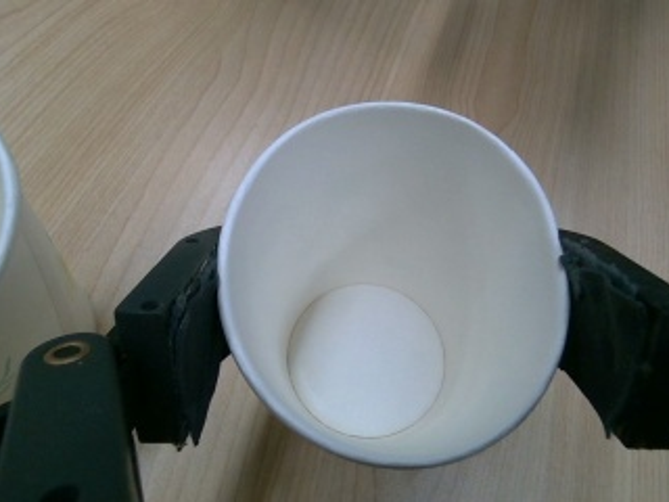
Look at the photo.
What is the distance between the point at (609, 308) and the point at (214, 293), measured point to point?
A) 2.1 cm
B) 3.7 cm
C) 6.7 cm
C
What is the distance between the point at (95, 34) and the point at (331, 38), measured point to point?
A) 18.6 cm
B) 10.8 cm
B
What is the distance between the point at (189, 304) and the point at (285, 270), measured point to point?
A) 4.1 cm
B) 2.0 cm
A
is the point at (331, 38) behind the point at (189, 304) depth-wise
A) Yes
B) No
A
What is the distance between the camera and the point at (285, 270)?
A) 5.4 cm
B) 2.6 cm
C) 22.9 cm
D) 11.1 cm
D
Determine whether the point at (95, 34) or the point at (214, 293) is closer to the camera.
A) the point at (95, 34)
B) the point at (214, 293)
B
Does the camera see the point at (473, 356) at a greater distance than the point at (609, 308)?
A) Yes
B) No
A
